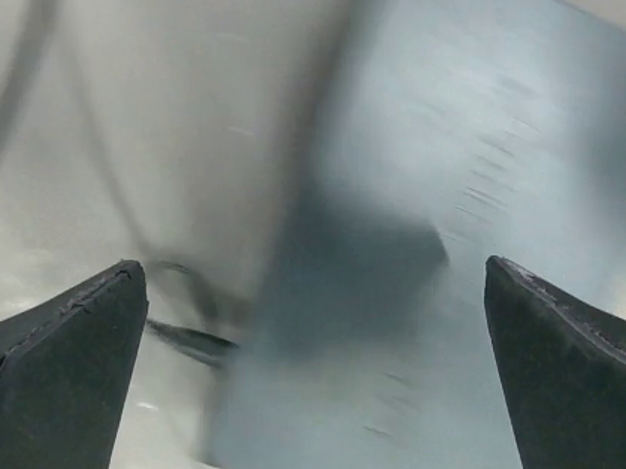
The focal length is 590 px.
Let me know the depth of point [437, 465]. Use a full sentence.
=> The distance from the camera to point [437, 465] is 18.1 centimeters.
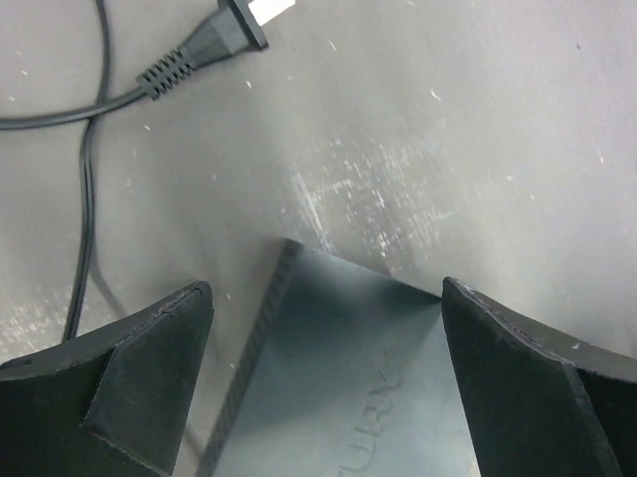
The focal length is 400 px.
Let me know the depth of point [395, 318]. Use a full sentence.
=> The distance from the camera to point [395, 318] is 14.6 centimeters.
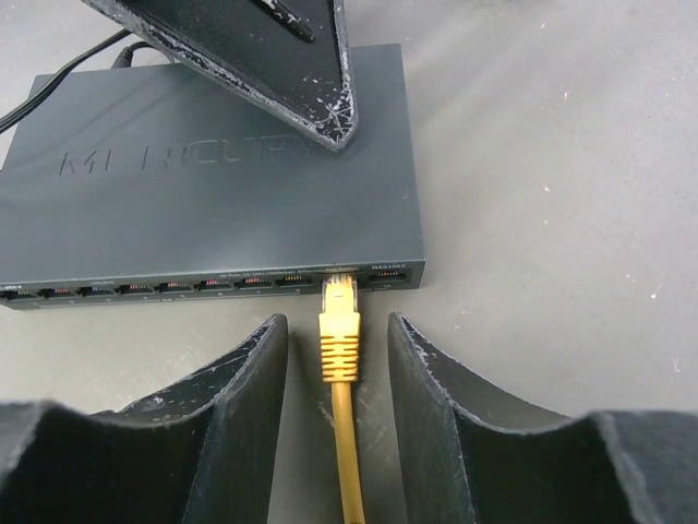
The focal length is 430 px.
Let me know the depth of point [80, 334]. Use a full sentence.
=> The distance from the camera to point [80, 334] is 16.2 centimeters.
